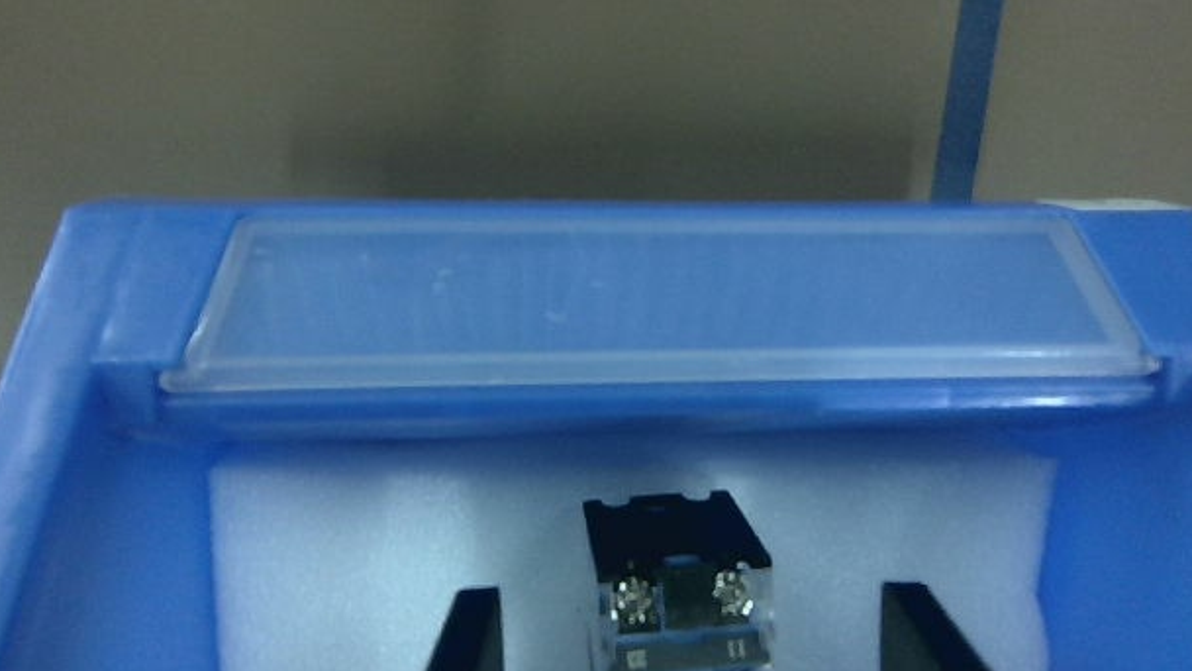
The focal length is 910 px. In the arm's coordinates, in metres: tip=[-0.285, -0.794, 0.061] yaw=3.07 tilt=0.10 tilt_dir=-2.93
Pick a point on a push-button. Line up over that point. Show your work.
Push-button: at (677, 613)
Going straight down, the gripper lands at: (688, 626)
Offset right in the image: about -0.003 m
Offset up in the image: about 0.005 m
Image right, in the arm's axes = (cos(yaw), sin(yaw)) = (cos(3.07), sin(3.07)) = (-0.997, 0.072)
Image up, in the arm's axes = (-sin(yaw), cos(yaw)) = (-0.072, -0.997)
Move = offset right * image right + offset up * image up = -0.003 * (-0.997, 0.072) + 0.005 * (-0.072, -0.997) = (0.003, -0.005) m
Target = tip + move = (-0.285, -0.794) + (0.003, -0.005) = (-0.282, -0.799) m
Length of the move = sqrt(0.003^2 + (-0.005)^2) = 0.006 m
Lined up before moving (within 0.02 m)? 0.006 < 0.02, so yes
